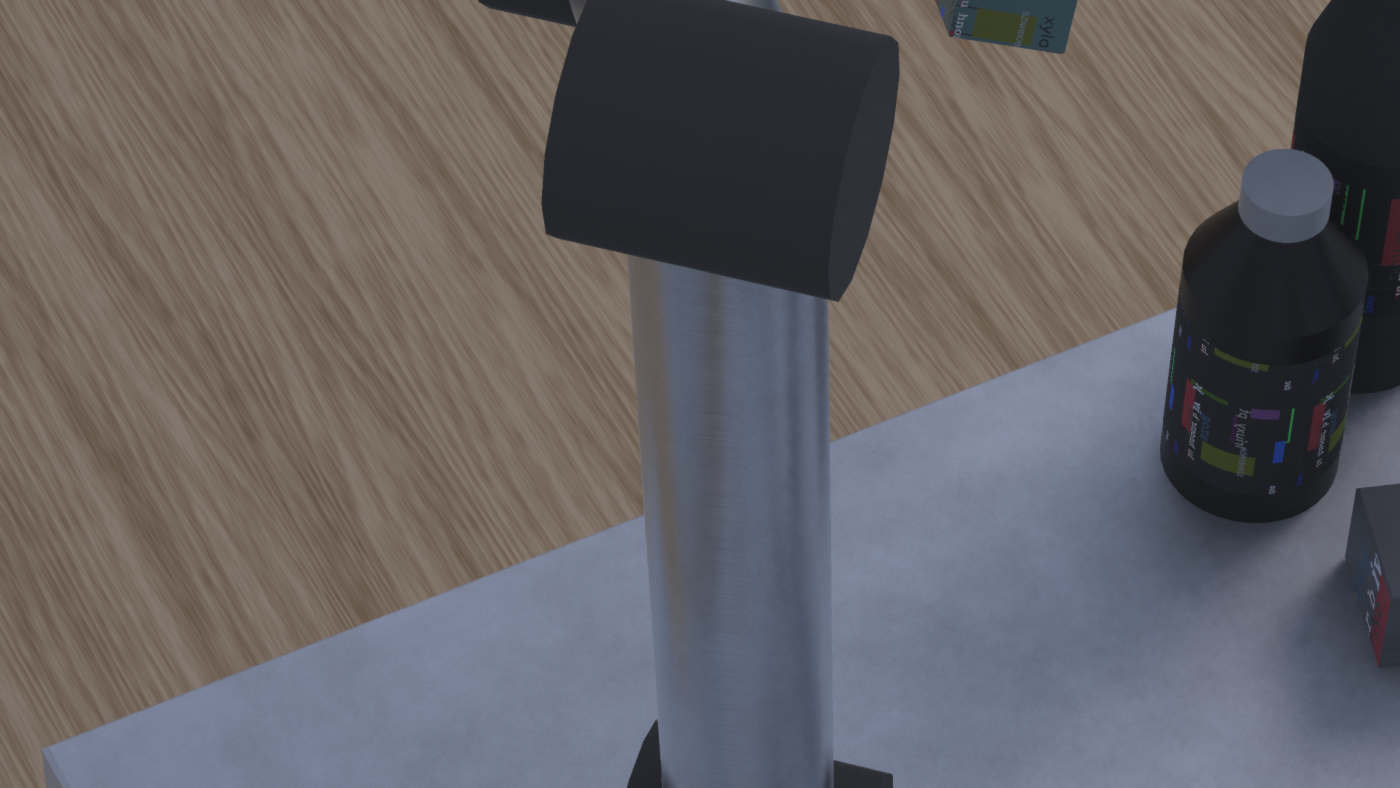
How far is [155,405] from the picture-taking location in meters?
2.959

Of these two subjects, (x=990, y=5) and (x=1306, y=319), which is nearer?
(x=990, y=5)

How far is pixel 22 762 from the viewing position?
9.188 feet

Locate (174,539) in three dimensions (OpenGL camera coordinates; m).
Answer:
(-0.279, -0.077, -2.898)

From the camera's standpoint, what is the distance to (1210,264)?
180.0 centimetres

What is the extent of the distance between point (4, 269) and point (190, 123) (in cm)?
14.8

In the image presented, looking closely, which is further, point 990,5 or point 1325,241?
point 1325,241

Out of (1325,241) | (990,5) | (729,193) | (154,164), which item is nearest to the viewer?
(729,193)

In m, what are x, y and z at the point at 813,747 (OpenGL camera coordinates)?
(0.032, -0.100, -1.550)

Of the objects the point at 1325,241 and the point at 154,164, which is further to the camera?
the point at 154,164

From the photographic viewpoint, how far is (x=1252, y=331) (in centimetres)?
179.3

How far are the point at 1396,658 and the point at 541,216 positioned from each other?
1287 millimetres

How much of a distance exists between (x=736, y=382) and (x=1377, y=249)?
1.729 feet

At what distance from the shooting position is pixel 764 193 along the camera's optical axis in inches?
50.87

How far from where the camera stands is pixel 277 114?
310.2 cm

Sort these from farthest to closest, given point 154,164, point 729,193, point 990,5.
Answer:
1. point 154,164
2. point 990,5
3. point 729,193

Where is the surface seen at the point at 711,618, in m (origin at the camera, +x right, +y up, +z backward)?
(0.003, -0.061, -1.472)

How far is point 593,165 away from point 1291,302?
0.537 meters

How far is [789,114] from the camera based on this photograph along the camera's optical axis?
1.291 meters

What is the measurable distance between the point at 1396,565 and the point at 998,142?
1308 mm

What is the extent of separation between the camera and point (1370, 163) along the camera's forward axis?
1817 mm

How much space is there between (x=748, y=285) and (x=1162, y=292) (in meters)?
1.706

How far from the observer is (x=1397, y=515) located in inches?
71.62
